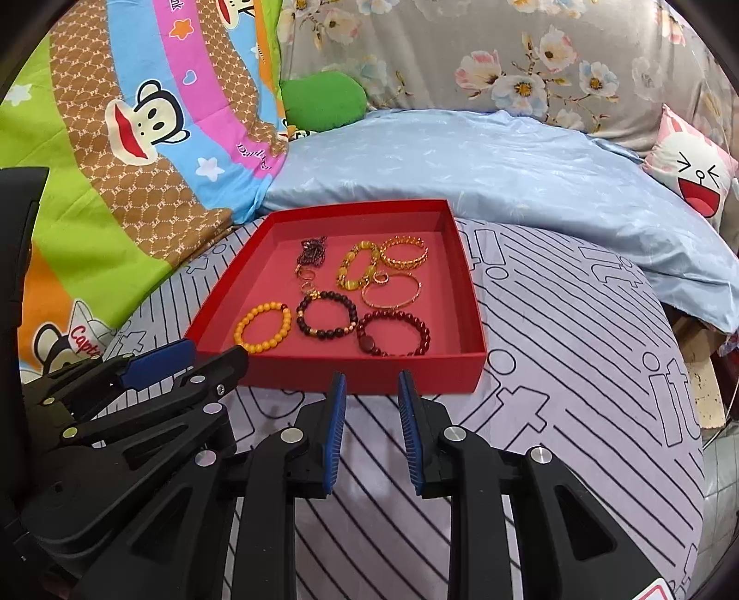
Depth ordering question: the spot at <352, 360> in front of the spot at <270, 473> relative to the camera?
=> No
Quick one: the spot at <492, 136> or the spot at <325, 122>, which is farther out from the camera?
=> The spot at <325, 122>
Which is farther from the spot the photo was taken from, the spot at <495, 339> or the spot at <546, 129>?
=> The spot at <546, 129>
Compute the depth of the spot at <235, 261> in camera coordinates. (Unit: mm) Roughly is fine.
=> Roughly 286 mm
